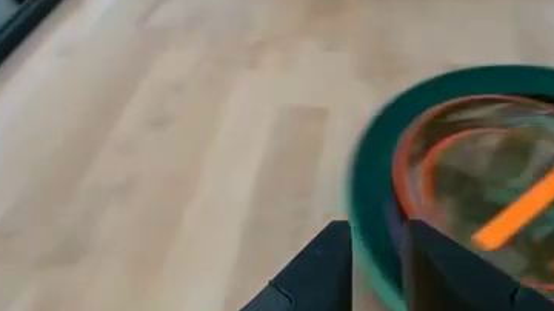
**is there a translucent orange plate here
Format: JSON**
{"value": true}

**Find the depth of the point at (313, 280). (Unit: cm) Format: JSON**
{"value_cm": 7.5}

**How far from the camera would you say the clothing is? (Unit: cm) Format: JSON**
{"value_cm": null}

